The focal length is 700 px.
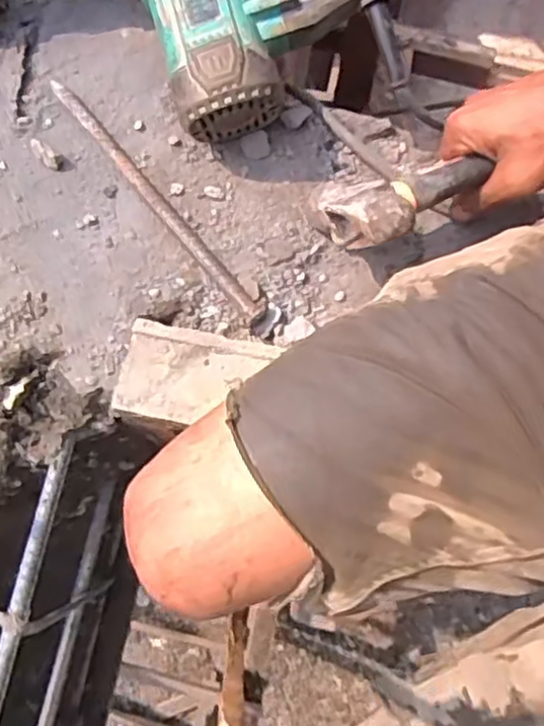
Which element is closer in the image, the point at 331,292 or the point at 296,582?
the point at 296,582

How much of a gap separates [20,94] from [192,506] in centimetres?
38.0

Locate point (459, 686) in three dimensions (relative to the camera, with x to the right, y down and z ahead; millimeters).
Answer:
(114, 201, 487)

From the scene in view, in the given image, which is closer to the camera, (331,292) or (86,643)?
(331,292)

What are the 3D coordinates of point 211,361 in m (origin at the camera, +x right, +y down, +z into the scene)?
(-0.045, -0.002, 0.500)

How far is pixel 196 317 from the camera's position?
0.527 meters

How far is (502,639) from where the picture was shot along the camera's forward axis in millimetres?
485

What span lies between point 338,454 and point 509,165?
225 millimetres

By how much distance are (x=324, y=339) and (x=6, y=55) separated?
1.274 ft

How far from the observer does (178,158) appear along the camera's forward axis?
0.549m

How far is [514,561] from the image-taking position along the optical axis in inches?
16.46

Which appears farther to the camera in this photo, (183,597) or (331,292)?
(331,292)

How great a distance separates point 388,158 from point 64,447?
13.40 inches

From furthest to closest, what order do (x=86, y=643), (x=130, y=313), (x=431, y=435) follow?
(x=86, y=643)
(x=130, y=313)
(x=431, y=435)

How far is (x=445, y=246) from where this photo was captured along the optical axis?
54.2 centimetres

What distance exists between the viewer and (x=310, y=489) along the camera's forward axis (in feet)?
1.320

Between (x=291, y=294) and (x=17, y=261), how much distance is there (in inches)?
8.44

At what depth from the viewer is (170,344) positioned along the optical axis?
501 mm

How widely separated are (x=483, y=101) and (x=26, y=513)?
514 mm

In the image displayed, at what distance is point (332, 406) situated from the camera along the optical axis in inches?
15.92

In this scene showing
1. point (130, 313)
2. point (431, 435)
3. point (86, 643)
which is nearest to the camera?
point (431, 435)

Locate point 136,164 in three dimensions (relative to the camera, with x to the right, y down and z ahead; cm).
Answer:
(-11.2, -16.3, 54.7)

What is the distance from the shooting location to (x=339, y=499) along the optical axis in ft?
1.322
